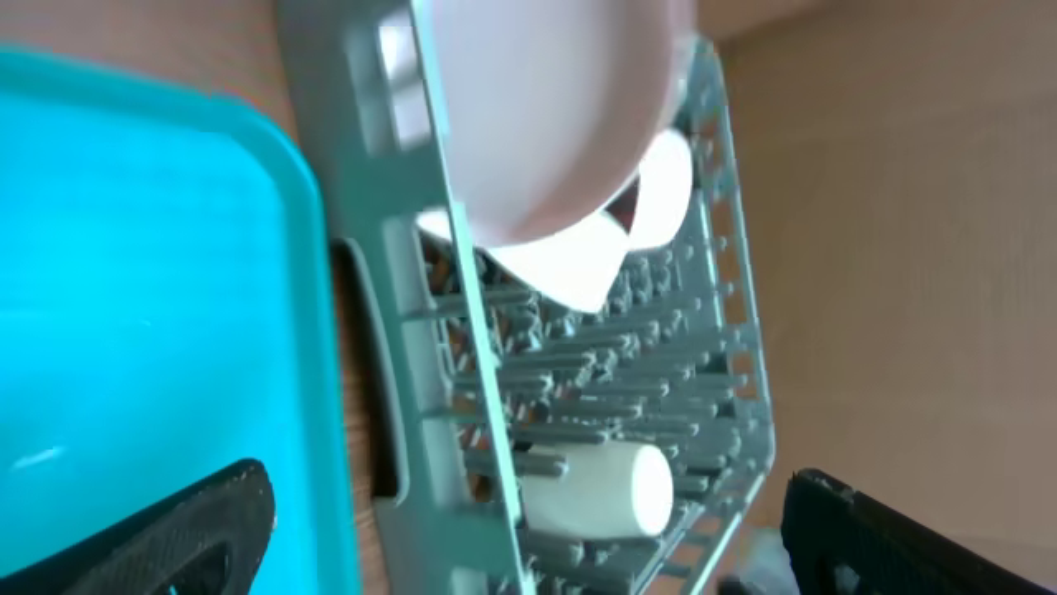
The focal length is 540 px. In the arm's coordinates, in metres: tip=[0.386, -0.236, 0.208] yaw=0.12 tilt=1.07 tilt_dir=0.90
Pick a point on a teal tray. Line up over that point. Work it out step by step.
Teal tray: at (170, 344)
Where the gripper would land: (121, 438)
Offset right in the picture ≈ 0.013 m
Offset up in the picture ≈ 0.042 m
Picture right, in the arm's axes = (cos(yaw), sin(yaw)) = (cos(0.12), sin(0.12)) = (0.993, 0.120)
Picture up, in the arm's axes = (-sin(yaw), cos(yaw)) = (-0.120, 0.993)
Move = offset right * picture right + offset up * picture up = 0.013 * (0.993, 0.120) + 0.042 * (-0.120, 0.993) = (0.008, 0.043) m
Target = tip + move = (0.386, -0.236) + (0.008, 0.043) = (0.394, -0.193) m
Length of the move = sqrt(0.008^2 + 0.043^2) = 0.044 m
Lined up before the move (within 0.02 m)? 0.044 >= 0.02, so no
